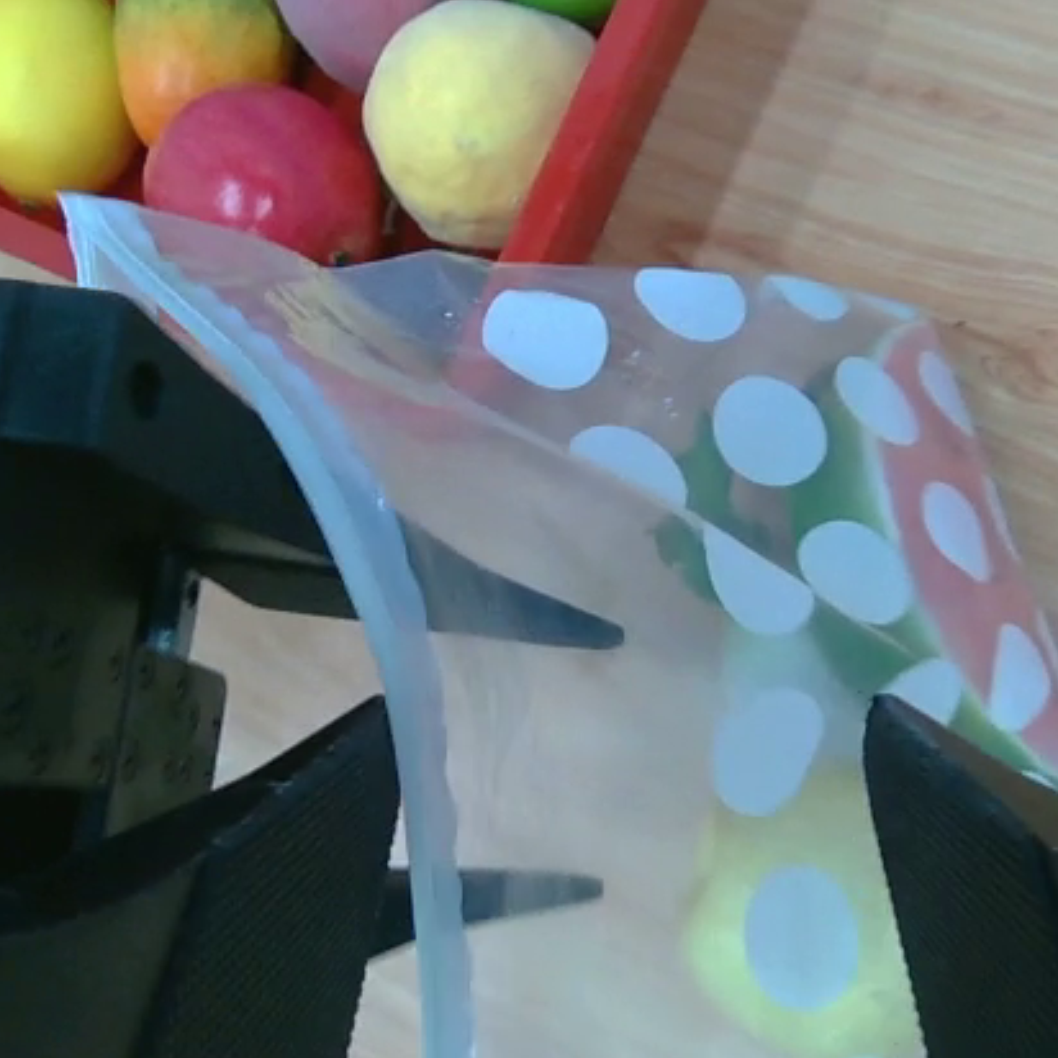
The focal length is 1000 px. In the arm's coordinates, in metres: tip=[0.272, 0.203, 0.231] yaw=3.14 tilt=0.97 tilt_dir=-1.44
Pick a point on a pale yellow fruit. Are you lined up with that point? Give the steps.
Pale yellow fruit: pixel (473, 83)
Where the gripper would land, going straight down: (757, 694)
Offset right in the picture: about -0.078 m
Offset up in the picture: about 0.192 m
Picture right, in the arm's axes = (cos(yaw), sin(yaw)) = (cos(3.14), sin(3.14)) = (-1.000, 0.002)
Picture up, in the arm's axes = (-sin(yaw), cos(yaw)) = (-0.002, -1.000)
Move = offset right * picture right + offset up * picture up = -0.078 * (-1.000, 0.002) + 0.192 * (-0.002, -1.000) = (0.078, -0.192) m
Goal = tip + move = (0.272, 0.203) + (0.078, -0.192) = (0.350, 0.011) m
Length of the move = sqrt(0.078^2 + (-0.192)^2) = 0.207 m
Lined up (within 0.02 m)? 0.207 >= 0.02, so no
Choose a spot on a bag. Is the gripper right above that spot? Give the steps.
Bag: pixel (730, 463)
Where the gripper would land, going straight down: (757, 694)
Offset right in the picture: about 0.005 m (measured parallel to the ground, though from here the point appears left of the landing spot)
Offset up in the picture: about 0.058 m
Picture right, in the arm's axes = (cos(yaw), sin(yaw)) = (cos(3.14), sin(3.14)) = (-1.000, 0.002)
Picture up, in the arm's axes = (-sin(yaw), cos(yaw)) = (-0.002, -1.000)
Move = offset right * picture right + offset up * picture up = 0.005 * (-1.000, 0.002) + 0.058 * (-0.002, -1.000) = (-0.005, -0.058) m
Goal = tip + move = (0.272, 0.203) + (-0.005, -0.058) = (0.267, 0.145) m
Length of the move = sqrt((-0.005)^2 + (-0.058)^2) = 0.058 m
Lined up (within 0.02 m)? 0.058 >= 0.02, so no
